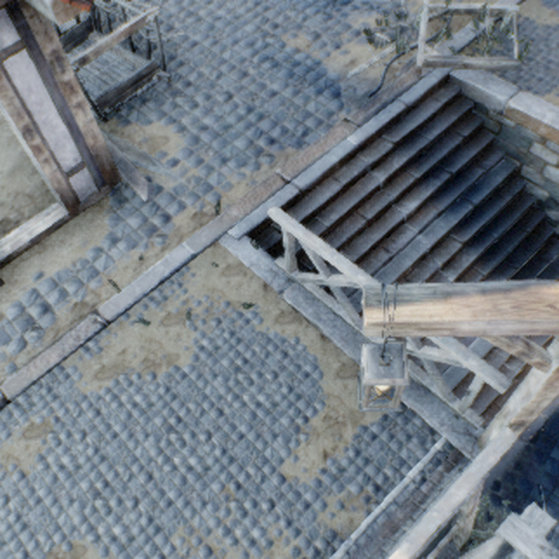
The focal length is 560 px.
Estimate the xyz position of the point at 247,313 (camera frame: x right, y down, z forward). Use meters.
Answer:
(-0.40, 0.43, 6.78)

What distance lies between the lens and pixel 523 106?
838 centimetres

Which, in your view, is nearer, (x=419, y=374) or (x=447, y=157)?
(x=419, y=374)

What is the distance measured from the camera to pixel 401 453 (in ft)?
18.8

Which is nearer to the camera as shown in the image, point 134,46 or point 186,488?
point 186,488

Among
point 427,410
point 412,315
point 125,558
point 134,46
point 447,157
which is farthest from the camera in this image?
point 134,46

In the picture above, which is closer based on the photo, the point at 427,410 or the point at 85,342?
the point at 427,410

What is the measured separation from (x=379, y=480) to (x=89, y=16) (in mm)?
9417

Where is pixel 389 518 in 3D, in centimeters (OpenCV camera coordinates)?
(108, 235, 538)

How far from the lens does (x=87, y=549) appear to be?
540 cm

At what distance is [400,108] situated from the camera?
852 centimetres

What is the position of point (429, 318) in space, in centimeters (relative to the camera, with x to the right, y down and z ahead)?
(86, 23, 320)

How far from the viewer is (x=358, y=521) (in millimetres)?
5385

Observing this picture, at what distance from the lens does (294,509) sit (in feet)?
18.0

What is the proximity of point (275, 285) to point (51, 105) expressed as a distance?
136 inches

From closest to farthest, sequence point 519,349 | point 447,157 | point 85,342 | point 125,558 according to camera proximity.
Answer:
1. point 519,349
2. point 125,558
3. point 85,342
4. point 447,157

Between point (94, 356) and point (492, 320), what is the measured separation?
4.91 meters

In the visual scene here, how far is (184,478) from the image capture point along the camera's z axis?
5.73m

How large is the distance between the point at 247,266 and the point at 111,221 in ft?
6.96

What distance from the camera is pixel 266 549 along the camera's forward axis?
5.30 metres

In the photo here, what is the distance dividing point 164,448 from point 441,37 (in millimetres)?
7690

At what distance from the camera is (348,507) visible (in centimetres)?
547

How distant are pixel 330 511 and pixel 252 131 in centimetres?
557
